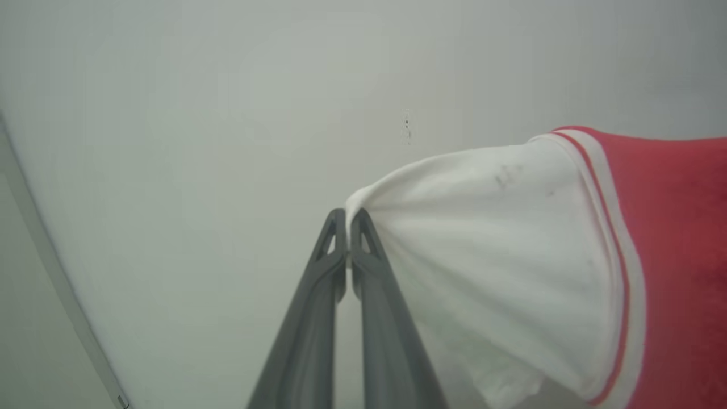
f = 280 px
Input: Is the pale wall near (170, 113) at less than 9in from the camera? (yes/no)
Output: No.
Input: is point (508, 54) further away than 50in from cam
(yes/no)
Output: No.
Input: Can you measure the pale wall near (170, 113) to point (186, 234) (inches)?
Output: Close to 9.7in.
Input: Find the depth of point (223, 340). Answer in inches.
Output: The depth is 23.7in.
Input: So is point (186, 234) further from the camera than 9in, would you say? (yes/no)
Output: Yes.
